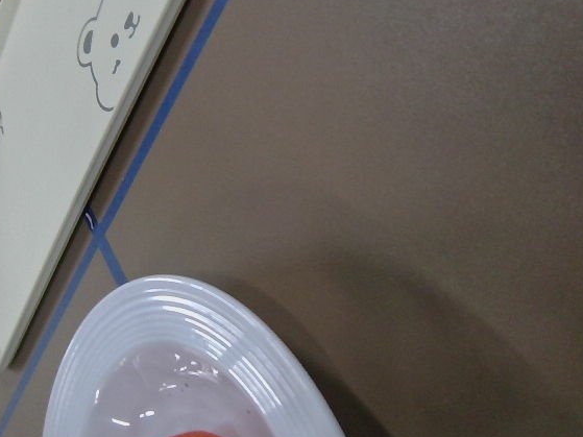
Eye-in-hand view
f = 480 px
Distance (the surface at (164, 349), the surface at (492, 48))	18cm
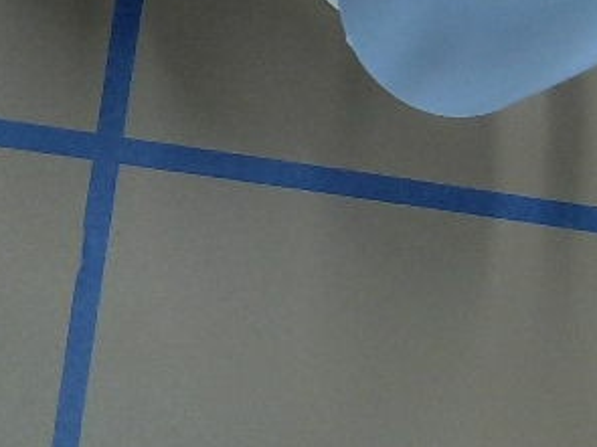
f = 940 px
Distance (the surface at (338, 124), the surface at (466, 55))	11cm
